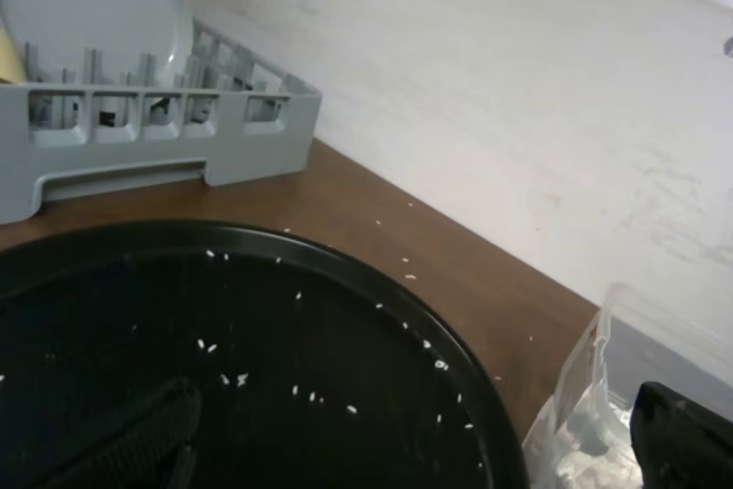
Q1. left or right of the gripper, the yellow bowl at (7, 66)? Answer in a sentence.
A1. For alignment with the yellow bowl at (7, 66), the direction of travel is left.

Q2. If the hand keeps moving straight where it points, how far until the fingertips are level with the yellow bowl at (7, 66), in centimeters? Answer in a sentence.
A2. The remaining forward travel before the fingers are even with the yellow bowl at (7, 66) is 28.0 centimeters.

